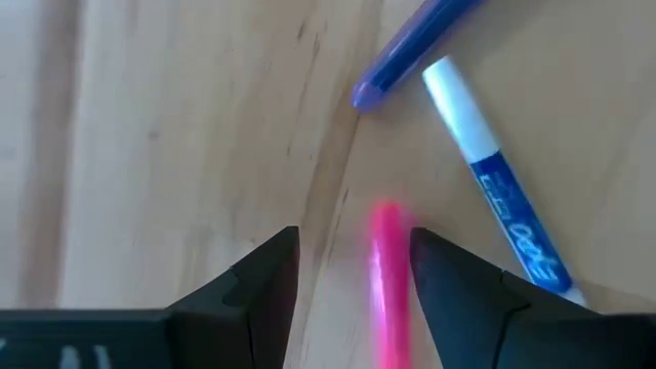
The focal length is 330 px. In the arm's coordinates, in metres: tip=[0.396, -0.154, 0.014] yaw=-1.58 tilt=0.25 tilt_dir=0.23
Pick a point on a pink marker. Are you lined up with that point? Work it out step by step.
Pink marker: at (390, 282)
Going straight down, the gripper lands at: (361, 242)
Error right in the image ≈ 0.010 m
Error up in the image ≈ -0.014 m
Image right, in the arm's axes = (cos(yaw), sin(yaw)) = (cos(-1.58), sin(-1.58)) = (-0.009, -1.000)
Image up, in the arm's axes = (-sin(yaw), cos(yaw)) = (1.000, -0.009)
Move = error right × image right + error up × image up = 0.010 × (-0.009, -1.000) + (-0.014) × (1.000, -0.009) = (-0.014, -0.010) m
Goal = tip + move = (0.396, -0.154) + (-0.014, -0.010) = (0.382, -0.164) m
Length of the move = √((-0.014)² + (-0.010)²) = 0.017 m
Lined up (within 0.02 m)? 0.017 < 0.02, so yes
